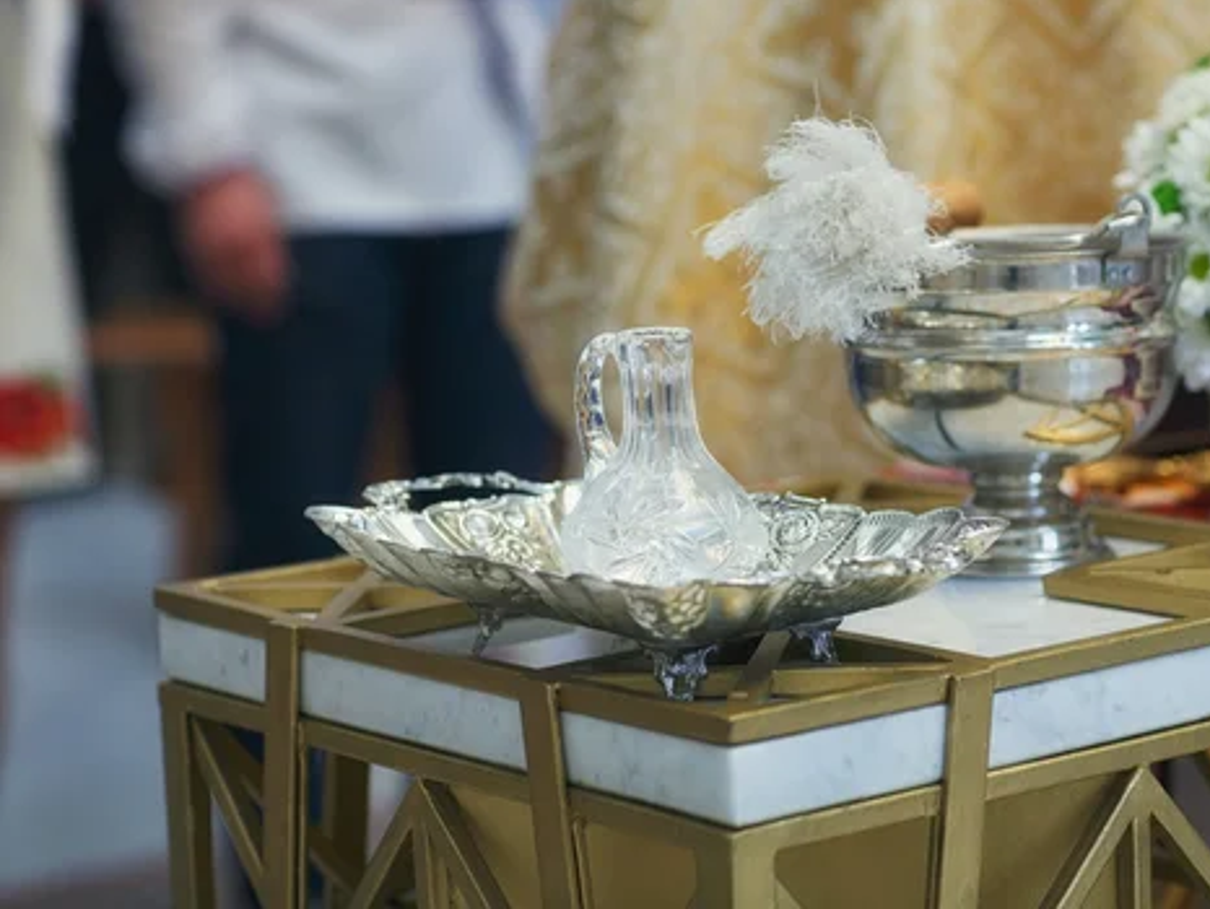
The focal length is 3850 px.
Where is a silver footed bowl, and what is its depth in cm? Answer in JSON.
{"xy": [655, 619], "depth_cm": 170.6}
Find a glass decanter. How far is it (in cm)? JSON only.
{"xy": [655, 473], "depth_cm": 184.0}
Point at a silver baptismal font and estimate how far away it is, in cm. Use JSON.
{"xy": [1029, 372], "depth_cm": 201.1}
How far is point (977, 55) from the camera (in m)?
2.58
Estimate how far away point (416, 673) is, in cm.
182.2
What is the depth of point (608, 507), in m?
1.83
